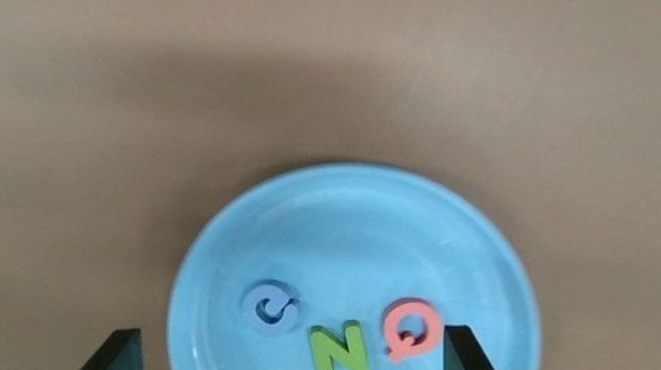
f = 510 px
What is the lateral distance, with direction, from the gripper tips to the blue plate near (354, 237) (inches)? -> 1.1 in to the right.
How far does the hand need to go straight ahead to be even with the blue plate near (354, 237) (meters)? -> 0.111 m.
